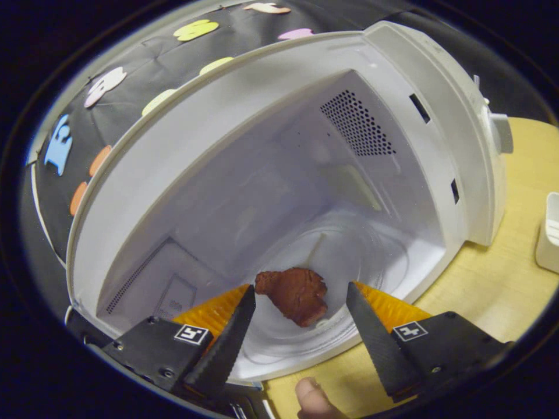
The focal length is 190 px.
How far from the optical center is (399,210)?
15.6 cm

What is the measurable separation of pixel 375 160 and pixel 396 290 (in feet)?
0.428

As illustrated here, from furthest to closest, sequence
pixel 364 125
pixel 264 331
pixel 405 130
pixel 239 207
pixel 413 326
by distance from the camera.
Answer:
1. pixel 239 207
2. pixel 264 331
3. pixel 364 125
4. pixel 405 130
5. pixel 413 326

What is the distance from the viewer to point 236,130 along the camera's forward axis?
0.225ft

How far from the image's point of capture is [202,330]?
2.58 inches

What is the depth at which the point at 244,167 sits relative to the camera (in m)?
0.340

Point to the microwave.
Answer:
(220, 174)

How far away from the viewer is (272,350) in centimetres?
14.8

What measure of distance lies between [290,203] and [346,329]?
0.289 meters

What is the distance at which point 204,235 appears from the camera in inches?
13.35

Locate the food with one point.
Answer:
(293, 293)

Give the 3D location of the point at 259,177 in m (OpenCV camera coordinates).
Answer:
(-0.039, -0.069, 0.353)

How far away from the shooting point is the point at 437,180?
0.096m

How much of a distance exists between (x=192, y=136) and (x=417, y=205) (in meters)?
0.163

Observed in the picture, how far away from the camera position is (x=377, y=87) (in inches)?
2.92

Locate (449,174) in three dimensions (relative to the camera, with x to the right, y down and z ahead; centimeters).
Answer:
(12.4, -3.1, 9.3)

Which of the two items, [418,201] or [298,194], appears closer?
[418,201]

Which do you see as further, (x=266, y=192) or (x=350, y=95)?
(x=266, y=192)

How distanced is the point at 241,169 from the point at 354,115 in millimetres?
260
